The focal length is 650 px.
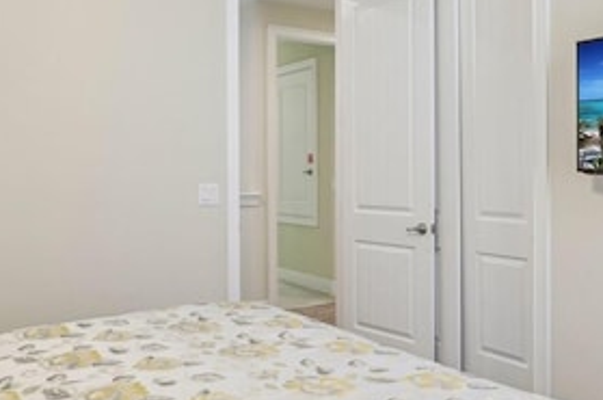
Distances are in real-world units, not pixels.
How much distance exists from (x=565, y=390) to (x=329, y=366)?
1.62 m

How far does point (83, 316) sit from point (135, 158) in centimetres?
82

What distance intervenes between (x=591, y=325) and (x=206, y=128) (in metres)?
2.16

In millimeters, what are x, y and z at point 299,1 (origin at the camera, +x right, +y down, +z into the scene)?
(-5, -1567, 5061)

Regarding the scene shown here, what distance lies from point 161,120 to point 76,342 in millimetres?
1672

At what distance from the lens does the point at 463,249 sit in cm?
340

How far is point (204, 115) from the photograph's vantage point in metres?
3.56

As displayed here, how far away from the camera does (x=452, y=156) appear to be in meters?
3.42

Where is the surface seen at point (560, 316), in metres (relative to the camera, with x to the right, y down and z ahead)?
(1.16, 0.52, 2.85)

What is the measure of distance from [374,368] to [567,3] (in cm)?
195

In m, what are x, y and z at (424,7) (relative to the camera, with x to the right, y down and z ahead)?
(0.67, -1.04, 3.45)

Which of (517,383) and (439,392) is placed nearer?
(439,392)

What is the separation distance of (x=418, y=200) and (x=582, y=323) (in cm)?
109

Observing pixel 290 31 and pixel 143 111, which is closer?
pixel 143 111

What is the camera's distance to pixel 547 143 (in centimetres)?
287

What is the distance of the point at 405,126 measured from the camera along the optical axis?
3587mm

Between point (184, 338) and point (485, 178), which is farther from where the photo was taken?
point (485, 178)

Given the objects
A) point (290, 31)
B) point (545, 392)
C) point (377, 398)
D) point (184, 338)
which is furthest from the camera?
point (290, 31)

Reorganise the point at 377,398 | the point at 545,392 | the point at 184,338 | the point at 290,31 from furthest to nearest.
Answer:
the point at 290,31 → the point at 545,392 → the point at 184,338 → the point at 377,398

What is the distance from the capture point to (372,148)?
3799 millimetres

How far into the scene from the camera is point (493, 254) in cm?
323

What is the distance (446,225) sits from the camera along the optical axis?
3.47 m

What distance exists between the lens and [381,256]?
12.3ft
